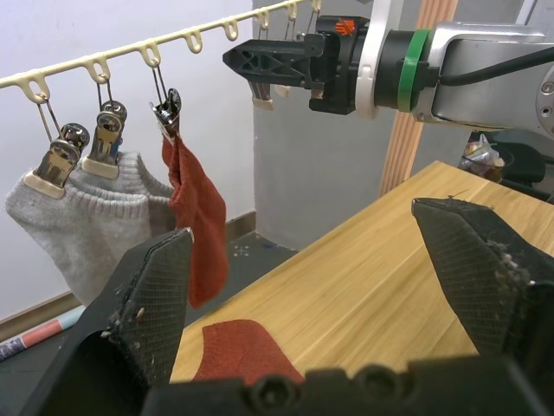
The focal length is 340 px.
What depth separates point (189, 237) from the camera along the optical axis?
108 mm

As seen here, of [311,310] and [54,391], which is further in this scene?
[311,310]

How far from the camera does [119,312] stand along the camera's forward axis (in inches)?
2.49

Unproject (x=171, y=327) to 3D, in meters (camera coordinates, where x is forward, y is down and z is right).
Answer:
(0.083, 0.031, -0.027)

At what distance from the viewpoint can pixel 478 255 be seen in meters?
0.073

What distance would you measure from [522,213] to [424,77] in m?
0.472

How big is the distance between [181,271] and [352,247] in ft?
1.332

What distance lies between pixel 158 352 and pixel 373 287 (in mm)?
381

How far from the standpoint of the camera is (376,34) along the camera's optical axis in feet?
0.717

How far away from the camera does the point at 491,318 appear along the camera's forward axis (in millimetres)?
70

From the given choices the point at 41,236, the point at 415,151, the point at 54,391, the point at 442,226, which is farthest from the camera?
the point at 415,151

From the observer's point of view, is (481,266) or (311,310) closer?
(481,266)

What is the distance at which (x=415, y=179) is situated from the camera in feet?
2.087

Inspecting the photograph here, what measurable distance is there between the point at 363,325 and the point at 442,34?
0.954 feet

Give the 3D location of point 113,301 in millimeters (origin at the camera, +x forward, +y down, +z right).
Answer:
(66, 19, -33)

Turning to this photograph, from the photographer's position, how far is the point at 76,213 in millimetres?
268

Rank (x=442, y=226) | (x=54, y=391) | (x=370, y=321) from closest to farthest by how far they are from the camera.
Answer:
(x=54, y=391)
(x=442, y=226)
(x=370, y=321)

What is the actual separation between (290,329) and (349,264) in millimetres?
129

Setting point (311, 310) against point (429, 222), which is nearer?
point (429, 222)

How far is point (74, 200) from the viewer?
26.2 cm

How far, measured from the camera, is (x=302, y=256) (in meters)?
0.457

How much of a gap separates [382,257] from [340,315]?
0.393 feet

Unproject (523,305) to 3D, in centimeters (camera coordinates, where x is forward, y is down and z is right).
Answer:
(6.1, 1.9, 4.4)
